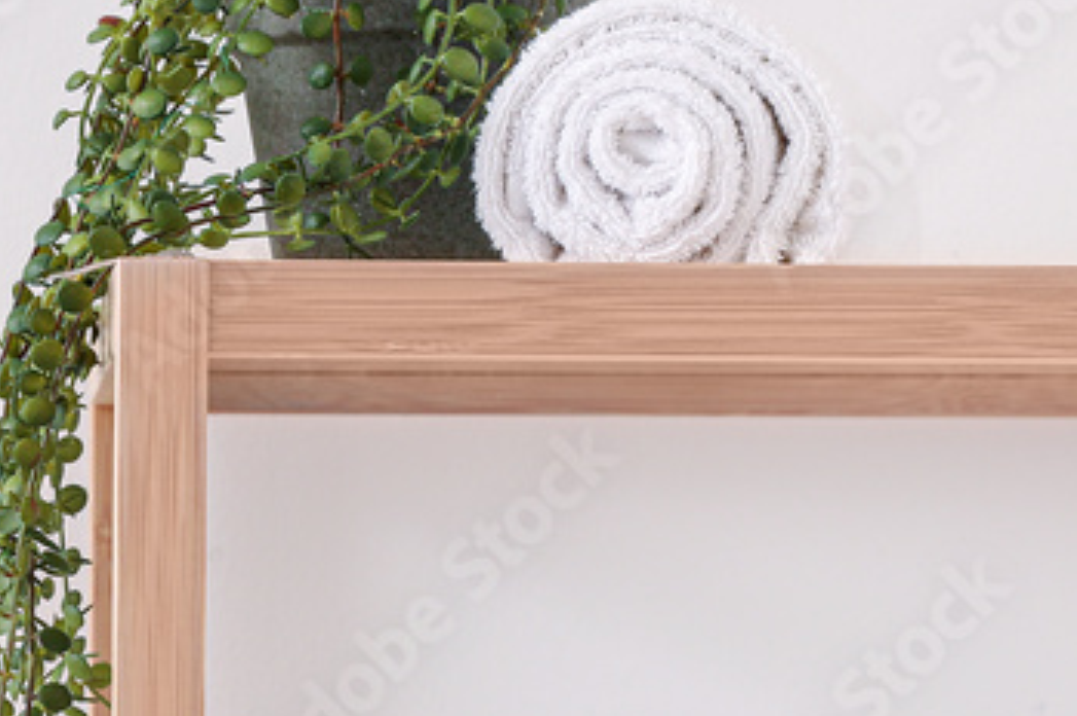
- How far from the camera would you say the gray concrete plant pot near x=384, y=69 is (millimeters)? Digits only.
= 915
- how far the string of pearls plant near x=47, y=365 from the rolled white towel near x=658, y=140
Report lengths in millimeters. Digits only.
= 195
